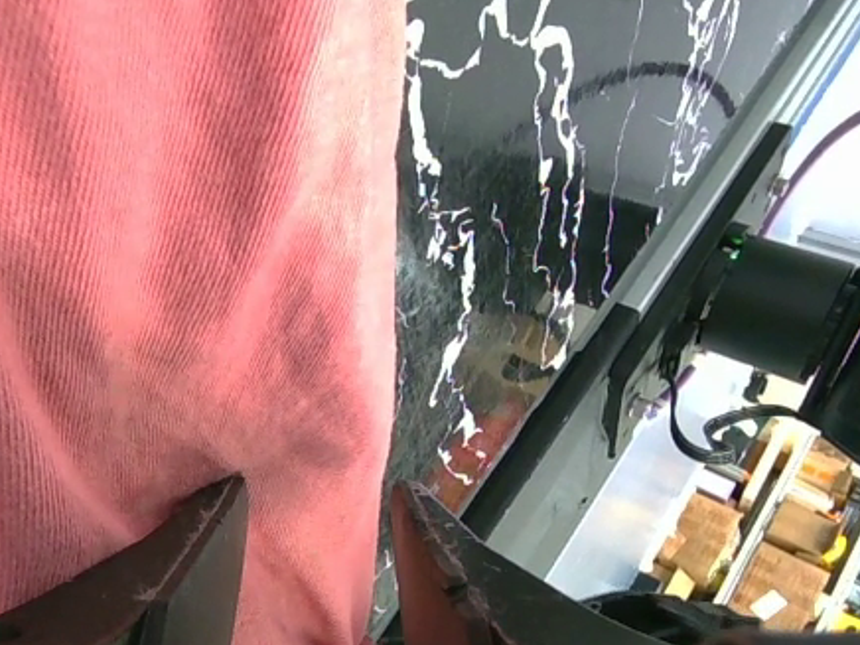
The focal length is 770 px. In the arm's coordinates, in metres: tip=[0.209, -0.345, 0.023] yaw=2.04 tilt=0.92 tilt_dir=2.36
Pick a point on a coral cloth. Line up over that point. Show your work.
Coral cloth: pixel (44, 184)
Going straight down, the gripper lands at: (301, 494)
Gap right in the picture ≈ -0.039 m
Gap up in the picture ≈ 0.071 m
Picture right, in the arm's axes = (cos(yaw), sin(yaw)) = (cos(2.04), sin(2.04)) = (-0.452, 0.892)
Picture up, in the arm's axes = (-sin(yaw), cos(yaw)) = (-0.892, -0.452)
Move = gap right × picture right + gap up × picture up = -0.039 × (-0.452, 0.892) + 0.071 × (-0.892, -0.452) = (-0.046, -0.067) m
New position = tip + move = (0.209, -0.345) + (-0.046, -0.067) = (0.163, -0.412) m
Length of the move = √((-0.046)² + (-0.067)²) = 0.081 m
Lined up already (within 0.02 m)? 0.081 ≥ 0.02, so no
